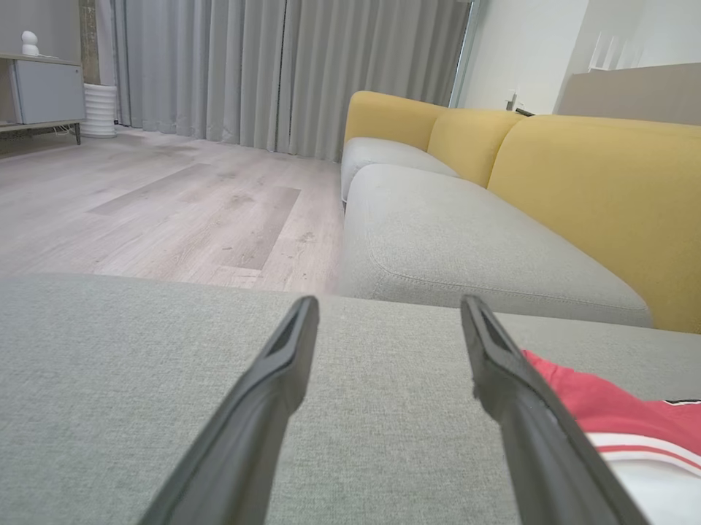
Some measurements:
### Which is nearer in depth, pixel (136, 70) or pixel (99, 154)?
Pixel (99, 154) is in front.

### Can you tell how far pixel (266, 93) is from the camera in centimeters?
About 334 cm from the camera.

### Give an estimate of the distance between pixel (458, 156) and pixel (298, 281). In centimeters, please.
It comes to 125 cm.

